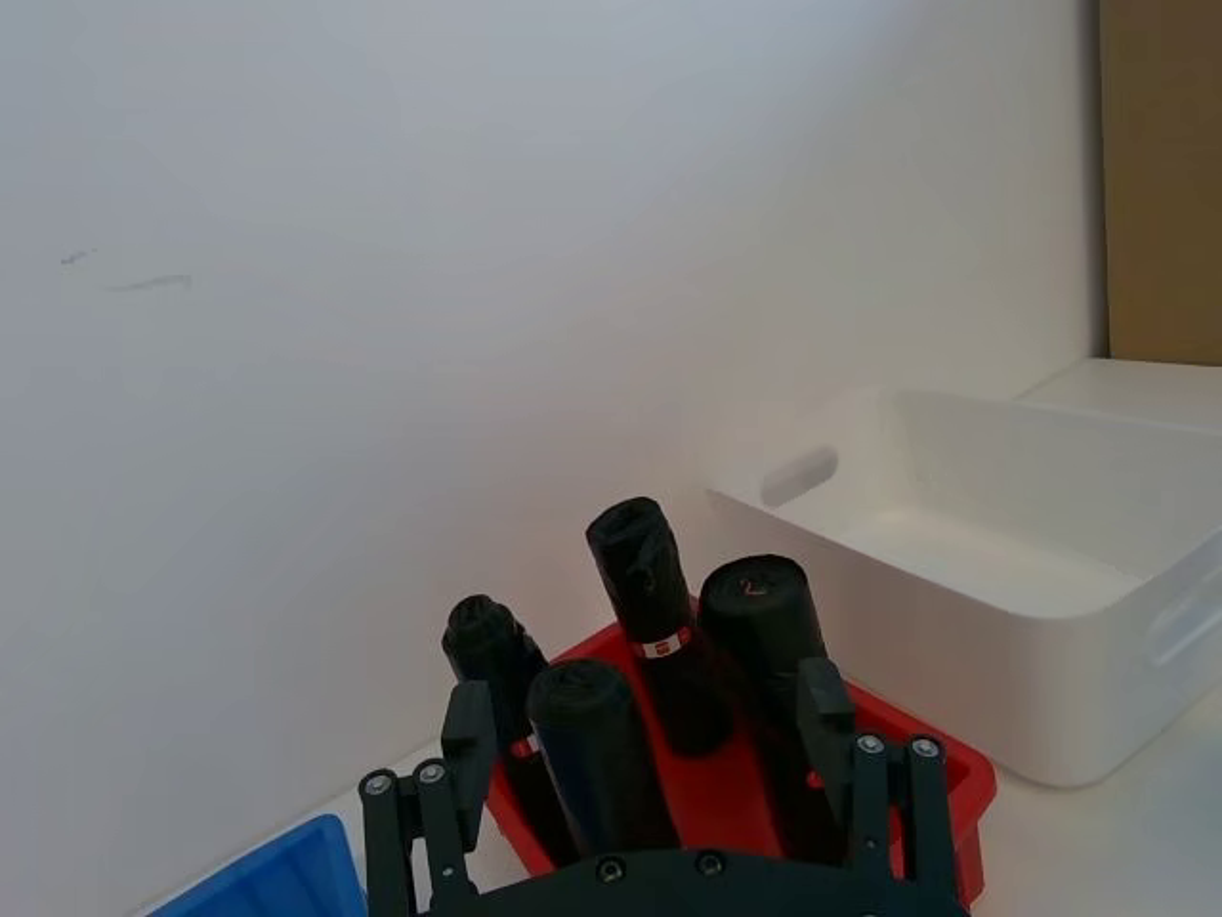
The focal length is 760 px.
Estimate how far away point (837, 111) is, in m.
0.622
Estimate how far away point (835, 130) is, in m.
0.624
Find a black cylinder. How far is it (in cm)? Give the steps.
Pixel: (583, 711)
Edges: (552, 778), (649, 742)
Span in the image = √((649 − 552)² + (778 − 742)²) = 103 px
Actual span ≈ 3.9 cm
Distance from the camera = focal length × actual span ÷ span in the image = 760 × 3.9 ÷ 103 = 28.8 cm
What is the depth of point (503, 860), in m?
0.434
